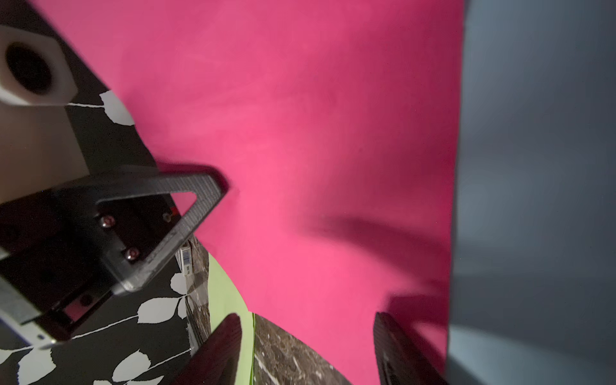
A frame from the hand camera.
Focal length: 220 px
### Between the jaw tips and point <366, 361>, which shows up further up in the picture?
The jaw tips.

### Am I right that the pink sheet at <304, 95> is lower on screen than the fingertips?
No.

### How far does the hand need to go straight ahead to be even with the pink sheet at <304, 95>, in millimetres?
23 millimetres forward.

